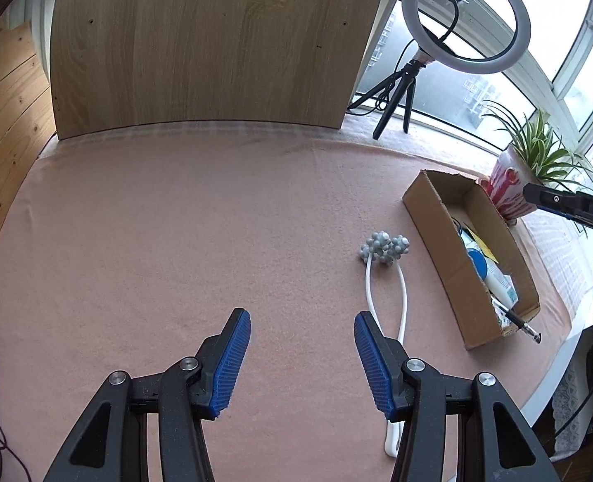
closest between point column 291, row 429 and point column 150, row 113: point column 291, row 429
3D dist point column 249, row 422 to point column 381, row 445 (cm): 12.9
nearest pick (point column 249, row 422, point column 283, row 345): point column 249, row 422
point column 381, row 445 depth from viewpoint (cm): 17.5
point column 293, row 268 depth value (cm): 26.4
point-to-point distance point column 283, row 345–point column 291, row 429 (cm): 7.9
